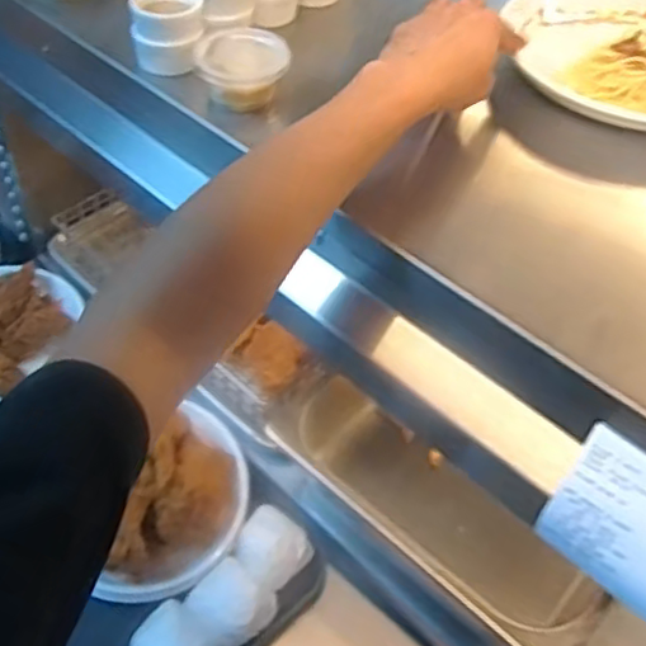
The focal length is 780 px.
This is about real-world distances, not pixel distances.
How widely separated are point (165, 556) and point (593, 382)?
46.8cm

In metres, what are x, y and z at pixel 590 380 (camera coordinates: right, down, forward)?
(0.147, 0.030, 0.456)

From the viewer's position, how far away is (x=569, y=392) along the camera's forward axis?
18.45 inches

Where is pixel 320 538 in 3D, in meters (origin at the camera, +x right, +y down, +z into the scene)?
(-0.006, 0.217, 0.817)

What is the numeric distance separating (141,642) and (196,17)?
0.55 metres

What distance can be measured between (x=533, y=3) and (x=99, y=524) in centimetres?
56.1

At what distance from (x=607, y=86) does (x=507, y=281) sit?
0.22 m

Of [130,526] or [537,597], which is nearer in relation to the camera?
[130,526]

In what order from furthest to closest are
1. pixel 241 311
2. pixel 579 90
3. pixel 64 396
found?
1. pixel 579 90
2. pixel 241 311
3. pixel 64 396

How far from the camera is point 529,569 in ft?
2.63

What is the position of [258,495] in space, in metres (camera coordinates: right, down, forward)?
(-0.070, 0.177, 0.823)

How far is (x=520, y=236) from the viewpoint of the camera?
52.7 centimetres

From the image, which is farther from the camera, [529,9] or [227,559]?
[227,559]

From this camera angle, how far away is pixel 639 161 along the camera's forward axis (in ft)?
2.04

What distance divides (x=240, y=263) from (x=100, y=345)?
0.272 feet

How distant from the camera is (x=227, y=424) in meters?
0.84

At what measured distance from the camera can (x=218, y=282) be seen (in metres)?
0.38

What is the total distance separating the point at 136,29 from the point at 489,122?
0.30m

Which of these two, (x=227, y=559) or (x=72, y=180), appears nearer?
(x=227, y=559)

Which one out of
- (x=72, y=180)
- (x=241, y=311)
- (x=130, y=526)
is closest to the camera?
(x=241, y=311)

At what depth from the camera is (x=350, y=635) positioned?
806 mm

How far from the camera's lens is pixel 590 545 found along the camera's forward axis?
467mm

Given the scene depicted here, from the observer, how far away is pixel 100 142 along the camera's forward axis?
0.76m
